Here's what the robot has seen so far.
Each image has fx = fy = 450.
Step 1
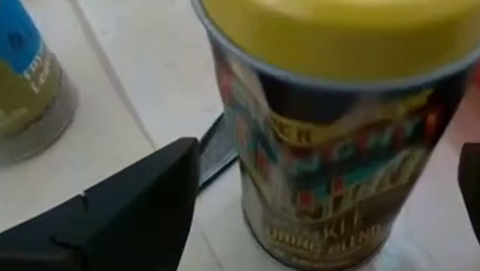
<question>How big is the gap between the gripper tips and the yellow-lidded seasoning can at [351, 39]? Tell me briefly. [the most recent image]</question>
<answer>0.063 metres.</answer>
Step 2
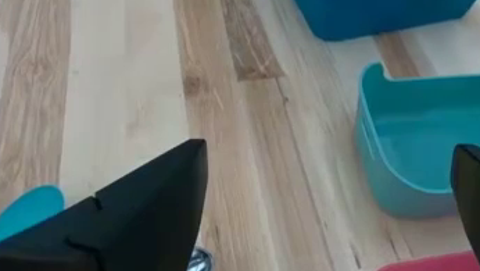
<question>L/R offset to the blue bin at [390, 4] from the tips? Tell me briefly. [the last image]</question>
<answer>Just about 0.075 metres to the right.</answer>
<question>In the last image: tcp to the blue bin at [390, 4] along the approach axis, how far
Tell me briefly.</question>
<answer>Roughly 0.294 metres ahead of the tips.</answer>
